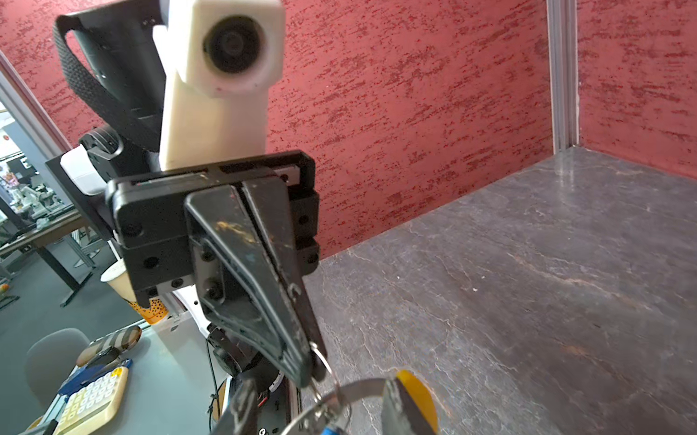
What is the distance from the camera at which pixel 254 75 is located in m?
0.116

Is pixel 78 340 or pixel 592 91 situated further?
pixel 78 340

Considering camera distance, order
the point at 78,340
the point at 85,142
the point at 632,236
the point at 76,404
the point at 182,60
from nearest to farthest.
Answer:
the point at 182,60 < the point at 85,142 < the point at 632,236 < the point at 76,404 < the point at 78,340

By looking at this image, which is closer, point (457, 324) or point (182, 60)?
point (182, 60)

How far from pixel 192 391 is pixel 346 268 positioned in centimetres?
36.6

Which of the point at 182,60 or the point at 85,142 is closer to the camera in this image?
the point at 182,60

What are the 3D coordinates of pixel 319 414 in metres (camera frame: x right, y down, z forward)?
(-0.010, 0.061, 0.103)

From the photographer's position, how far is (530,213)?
636 mm

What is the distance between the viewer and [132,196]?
0.119 meters

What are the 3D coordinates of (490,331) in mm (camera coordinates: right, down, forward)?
(195, 150, 465)

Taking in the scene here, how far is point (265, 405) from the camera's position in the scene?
17.98 inches

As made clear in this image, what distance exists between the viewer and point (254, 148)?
159 mm

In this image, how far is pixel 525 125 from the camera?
2.569ft

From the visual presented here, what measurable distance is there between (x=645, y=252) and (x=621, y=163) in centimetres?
24.8

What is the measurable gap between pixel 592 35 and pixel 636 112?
6.32 inches

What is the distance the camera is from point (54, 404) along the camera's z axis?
0.628 metres

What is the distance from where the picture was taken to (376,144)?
2.356 feet

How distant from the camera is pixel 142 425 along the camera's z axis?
1.687 ft

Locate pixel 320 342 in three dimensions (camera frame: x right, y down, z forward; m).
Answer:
(-0.010, 0.039, 0.105)

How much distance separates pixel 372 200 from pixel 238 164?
24.65 inches

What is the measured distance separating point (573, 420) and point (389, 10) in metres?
0.648

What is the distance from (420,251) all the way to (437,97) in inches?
12.48

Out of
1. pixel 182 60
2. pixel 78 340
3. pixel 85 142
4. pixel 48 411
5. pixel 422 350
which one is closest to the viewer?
pixel 182 60
